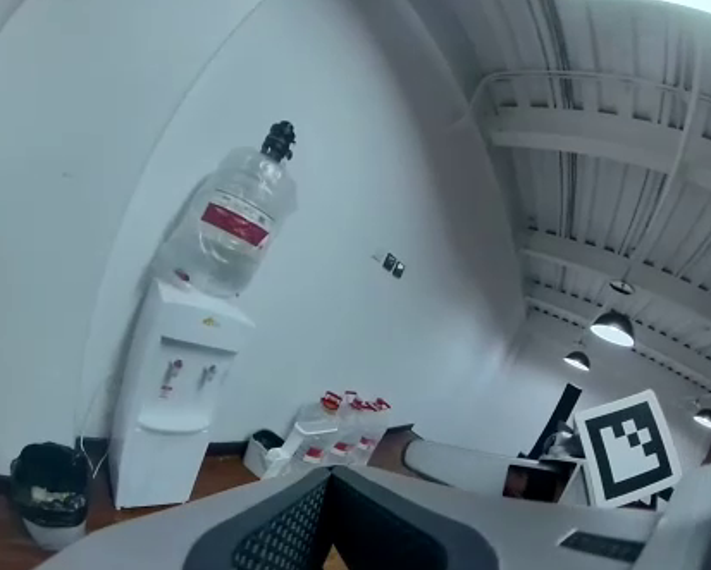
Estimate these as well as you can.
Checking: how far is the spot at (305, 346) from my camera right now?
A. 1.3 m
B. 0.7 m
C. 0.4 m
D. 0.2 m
A.
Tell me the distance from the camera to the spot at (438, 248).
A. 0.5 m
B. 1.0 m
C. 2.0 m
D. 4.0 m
C.
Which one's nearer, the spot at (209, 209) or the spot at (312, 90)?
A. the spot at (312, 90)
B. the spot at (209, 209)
B.
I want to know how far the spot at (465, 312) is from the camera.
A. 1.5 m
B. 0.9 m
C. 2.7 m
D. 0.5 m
C.
